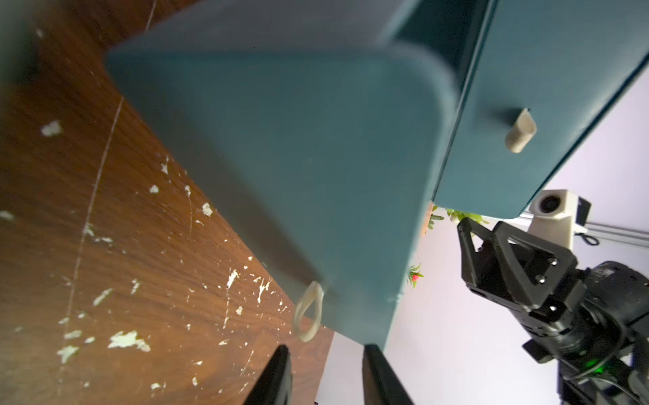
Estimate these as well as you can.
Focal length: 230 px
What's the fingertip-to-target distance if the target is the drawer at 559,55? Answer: 181mm.
